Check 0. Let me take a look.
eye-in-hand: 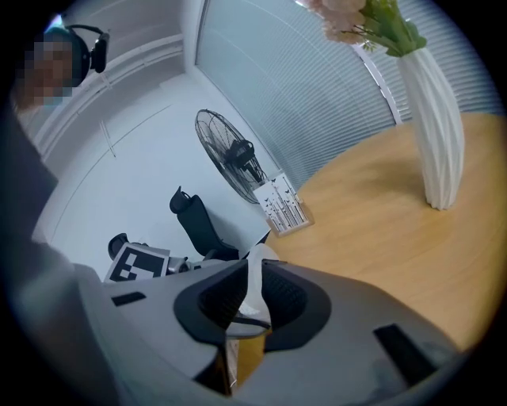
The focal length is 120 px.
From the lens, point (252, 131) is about 1.2 m away.
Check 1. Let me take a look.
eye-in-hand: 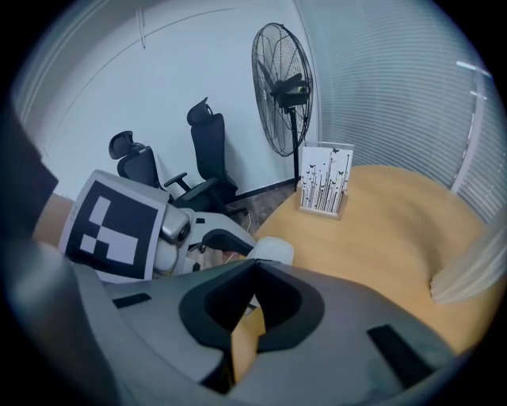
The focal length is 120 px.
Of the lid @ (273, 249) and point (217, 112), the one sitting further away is point (217, 112).
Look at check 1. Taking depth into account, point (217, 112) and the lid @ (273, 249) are 1.2 m apart.
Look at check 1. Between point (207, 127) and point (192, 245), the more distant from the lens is point (207, 127).
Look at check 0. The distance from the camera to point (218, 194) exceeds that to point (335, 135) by 0.6 m.
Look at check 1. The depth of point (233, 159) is 1.2 m.
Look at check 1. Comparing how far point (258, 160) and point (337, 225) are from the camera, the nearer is point (337, 225).
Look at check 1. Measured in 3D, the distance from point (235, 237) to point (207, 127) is 0.9 m.
